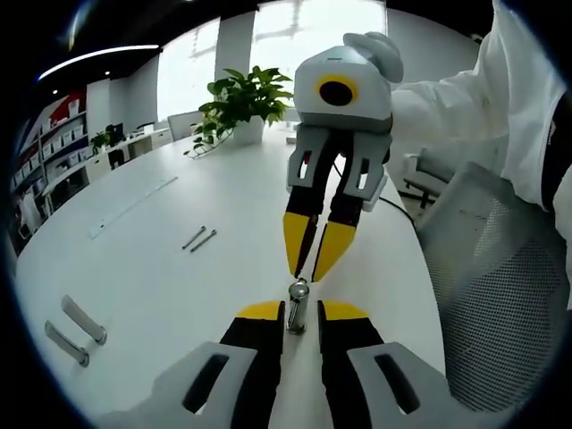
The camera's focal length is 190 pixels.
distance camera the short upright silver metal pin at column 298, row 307 4.7in.
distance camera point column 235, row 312 6.3in.
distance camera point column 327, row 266 5.1in.
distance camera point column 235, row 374 1.6in.
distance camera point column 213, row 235 10.0in.
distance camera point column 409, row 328 5.7in.
